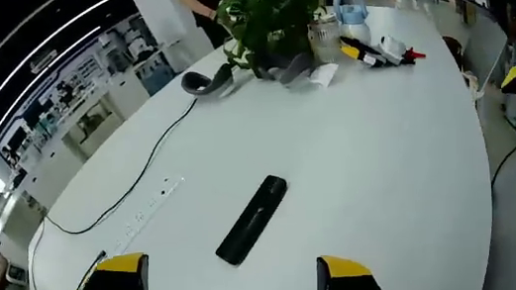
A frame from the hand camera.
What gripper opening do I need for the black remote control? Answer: 3.7cm
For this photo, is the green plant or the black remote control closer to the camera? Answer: the black remote control
